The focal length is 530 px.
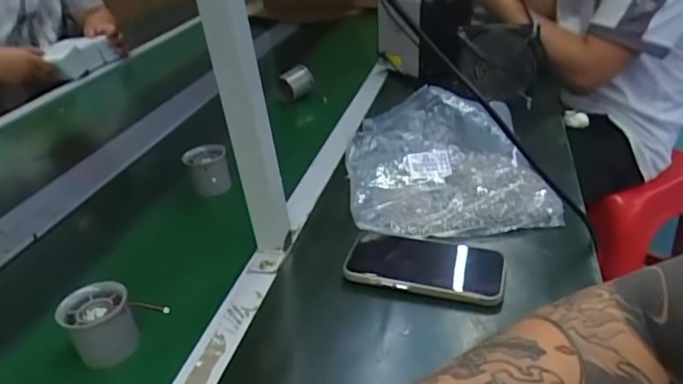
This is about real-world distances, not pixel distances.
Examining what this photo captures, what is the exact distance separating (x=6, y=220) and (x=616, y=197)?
3.602 feet

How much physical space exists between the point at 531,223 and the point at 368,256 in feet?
0.595

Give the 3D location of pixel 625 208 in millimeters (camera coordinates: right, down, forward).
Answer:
(601, 34, 1134)

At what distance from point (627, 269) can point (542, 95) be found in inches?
22.84

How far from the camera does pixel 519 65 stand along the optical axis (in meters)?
0.801

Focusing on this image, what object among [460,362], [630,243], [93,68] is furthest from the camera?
[93,68]

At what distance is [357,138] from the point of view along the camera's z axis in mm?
730

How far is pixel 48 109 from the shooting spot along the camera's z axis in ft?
4.438

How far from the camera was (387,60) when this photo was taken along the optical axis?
1009mm

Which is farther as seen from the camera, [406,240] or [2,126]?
[2,126]

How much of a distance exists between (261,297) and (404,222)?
175 mm

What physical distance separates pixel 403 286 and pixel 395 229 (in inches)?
3.56

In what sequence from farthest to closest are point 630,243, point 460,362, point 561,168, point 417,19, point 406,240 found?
point 630,243
point 417,19
point 561,168
point 406,240
point 460,362

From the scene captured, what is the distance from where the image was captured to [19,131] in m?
1.416

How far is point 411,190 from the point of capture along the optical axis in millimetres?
624

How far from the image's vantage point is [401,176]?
2.111 ft

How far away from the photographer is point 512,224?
0.567 meters

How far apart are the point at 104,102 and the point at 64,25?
0.292 metres

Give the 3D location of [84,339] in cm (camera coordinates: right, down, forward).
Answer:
(-21.1, 12.1, 43.9)

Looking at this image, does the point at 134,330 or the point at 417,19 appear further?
the point at 417,19

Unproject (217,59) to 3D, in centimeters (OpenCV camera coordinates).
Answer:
(-10.5, -11.3, 45.5)

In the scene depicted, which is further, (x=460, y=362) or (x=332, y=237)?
(x=332, y=237)

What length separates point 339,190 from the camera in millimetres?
679
